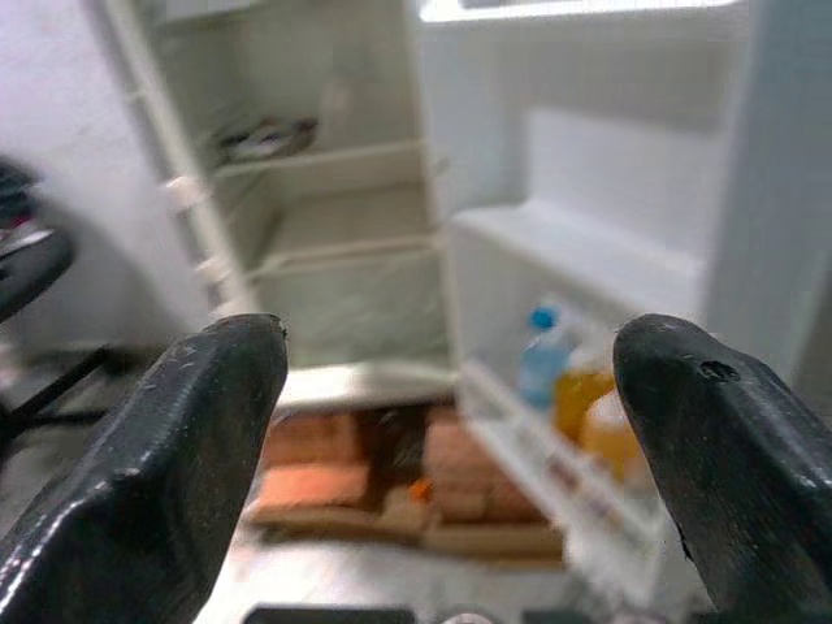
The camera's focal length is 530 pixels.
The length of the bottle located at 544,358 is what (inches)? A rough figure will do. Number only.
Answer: 5
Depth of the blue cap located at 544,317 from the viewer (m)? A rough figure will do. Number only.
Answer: 0.59
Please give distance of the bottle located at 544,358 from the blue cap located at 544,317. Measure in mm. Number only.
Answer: 48
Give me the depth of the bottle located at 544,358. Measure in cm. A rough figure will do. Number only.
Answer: 60
